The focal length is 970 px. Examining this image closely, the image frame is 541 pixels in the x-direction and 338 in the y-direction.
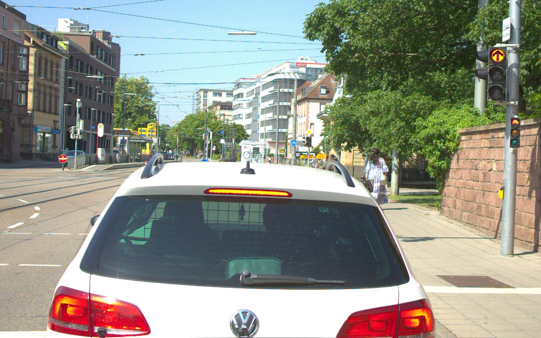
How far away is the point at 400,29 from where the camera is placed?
25879 millimetres

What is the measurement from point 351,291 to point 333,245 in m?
0.23

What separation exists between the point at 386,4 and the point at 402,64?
15.6 ft

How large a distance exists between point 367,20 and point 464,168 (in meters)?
5.82

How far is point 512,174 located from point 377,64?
11.9 meters

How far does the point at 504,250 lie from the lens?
15778mm

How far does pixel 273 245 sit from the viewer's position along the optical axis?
147 inches

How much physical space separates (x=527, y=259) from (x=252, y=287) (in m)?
11.3

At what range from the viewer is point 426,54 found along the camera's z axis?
28095 mm

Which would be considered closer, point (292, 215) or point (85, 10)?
point (292, 215)

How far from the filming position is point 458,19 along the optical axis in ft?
85.1

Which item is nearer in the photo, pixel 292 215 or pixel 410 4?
pixel 292 215

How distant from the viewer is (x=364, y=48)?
27811 mm

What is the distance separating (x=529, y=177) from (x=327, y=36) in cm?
1233

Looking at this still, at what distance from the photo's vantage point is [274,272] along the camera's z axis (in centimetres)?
376

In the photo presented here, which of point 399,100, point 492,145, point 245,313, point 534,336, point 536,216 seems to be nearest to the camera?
point 245,313

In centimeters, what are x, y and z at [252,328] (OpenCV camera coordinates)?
(-6, 60, 355)

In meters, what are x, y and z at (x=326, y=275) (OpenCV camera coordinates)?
(0.22, 0.43, 3.75)

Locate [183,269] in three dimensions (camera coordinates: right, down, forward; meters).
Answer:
(-0.32, 0.39, 3.63)

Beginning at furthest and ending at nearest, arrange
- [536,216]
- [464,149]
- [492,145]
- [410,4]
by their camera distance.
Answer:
[410,4], [464,149], [492,145], [536,216]

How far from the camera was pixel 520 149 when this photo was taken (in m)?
14.4

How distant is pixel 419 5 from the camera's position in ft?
78.1
